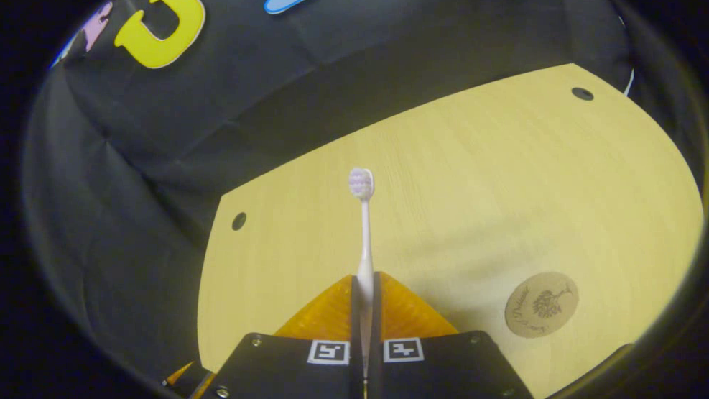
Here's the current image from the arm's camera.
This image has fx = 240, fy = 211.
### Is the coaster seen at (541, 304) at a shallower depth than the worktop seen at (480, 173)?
Yes.

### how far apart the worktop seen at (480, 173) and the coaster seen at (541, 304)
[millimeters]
229

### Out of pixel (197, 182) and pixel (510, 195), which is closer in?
pixel (510, 195)

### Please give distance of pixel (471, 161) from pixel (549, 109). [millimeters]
232

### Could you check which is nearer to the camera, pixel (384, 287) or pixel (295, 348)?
pixel (295, 348)

